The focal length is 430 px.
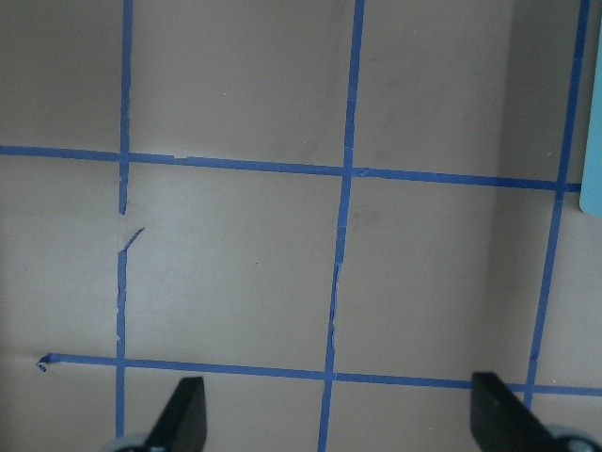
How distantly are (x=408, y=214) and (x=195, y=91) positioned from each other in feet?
0.884

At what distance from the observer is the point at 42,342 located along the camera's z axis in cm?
50.8

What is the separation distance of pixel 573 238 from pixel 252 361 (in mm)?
394

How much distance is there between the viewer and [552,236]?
49.2cm

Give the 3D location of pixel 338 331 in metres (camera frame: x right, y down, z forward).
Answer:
(0.037, 0.127, 0.507)

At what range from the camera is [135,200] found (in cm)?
48.5

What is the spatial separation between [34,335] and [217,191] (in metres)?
0.277

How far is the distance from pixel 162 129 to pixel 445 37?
0.320 m

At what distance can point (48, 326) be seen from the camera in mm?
505

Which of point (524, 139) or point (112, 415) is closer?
point (524, 139)

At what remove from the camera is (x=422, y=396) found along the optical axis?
51.9cm

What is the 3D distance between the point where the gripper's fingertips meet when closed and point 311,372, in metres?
0.373

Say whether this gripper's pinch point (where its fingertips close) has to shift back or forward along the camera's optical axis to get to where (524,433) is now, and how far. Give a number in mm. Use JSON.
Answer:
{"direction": "back", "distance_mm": 49}

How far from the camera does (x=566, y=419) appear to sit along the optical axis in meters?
0.523

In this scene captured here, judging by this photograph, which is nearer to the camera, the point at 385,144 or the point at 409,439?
the point at 385,144

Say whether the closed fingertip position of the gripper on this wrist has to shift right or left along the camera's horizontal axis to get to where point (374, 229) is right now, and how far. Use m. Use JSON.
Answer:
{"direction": "right", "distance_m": 0.066}

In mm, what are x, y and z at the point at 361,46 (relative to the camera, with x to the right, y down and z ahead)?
(58, -188, 462)

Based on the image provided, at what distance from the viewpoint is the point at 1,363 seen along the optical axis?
512 mm

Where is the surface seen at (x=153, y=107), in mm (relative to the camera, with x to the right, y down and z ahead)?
(-166, -125, 471)

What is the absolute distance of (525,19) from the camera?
45.9 cm

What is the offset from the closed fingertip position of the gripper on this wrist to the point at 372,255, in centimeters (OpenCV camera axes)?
(6.5, -2.3, 33.5)

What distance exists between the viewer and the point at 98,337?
50.8cm

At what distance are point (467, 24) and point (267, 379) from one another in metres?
0.454

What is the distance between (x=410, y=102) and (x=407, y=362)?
0.977ft
